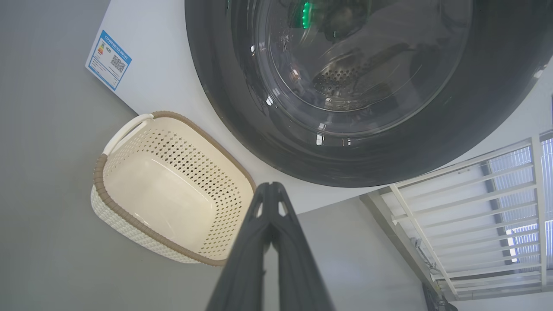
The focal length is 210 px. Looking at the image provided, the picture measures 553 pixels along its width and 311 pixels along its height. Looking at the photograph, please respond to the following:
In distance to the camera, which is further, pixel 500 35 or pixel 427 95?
pixel 427 95

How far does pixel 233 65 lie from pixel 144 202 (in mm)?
330

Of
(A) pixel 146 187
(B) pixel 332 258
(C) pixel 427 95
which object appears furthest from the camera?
(B) pixel 332 258

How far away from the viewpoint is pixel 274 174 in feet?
1.57

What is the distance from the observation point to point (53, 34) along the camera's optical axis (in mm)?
398

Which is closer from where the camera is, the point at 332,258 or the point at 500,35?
the point at 500,35

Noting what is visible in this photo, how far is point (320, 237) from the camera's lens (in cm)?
82.1

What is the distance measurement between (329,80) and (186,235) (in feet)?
1.41

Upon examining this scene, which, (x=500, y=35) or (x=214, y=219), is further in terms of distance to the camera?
(x=214, y=219)

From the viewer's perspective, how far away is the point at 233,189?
1.662 ft

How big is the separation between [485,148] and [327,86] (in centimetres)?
28.5

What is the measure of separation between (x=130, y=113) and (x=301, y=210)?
465 millimetres

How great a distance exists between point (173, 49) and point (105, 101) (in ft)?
0.73

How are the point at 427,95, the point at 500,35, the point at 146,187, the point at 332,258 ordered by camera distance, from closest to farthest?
the point at 500,35
the point at 427,95
the point at 146,187
the point at 332,258

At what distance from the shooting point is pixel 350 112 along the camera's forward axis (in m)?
0.36

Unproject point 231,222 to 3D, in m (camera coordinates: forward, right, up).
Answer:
(0.464, -0.100, -0.159)

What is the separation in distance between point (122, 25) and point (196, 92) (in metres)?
0.16

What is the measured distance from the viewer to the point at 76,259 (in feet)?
0.98

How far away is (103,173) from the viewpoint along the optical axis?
0.29 meters

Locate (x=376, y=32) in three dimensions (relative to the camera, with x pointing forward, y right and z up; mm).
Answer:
(280, 134, 159)

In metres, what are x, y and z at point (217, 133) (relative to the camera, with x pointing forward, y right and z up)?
(0.439, -0.125, 0.035)

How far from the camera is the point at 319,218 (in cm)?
87.5

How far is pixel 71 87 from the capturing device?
39.2cm
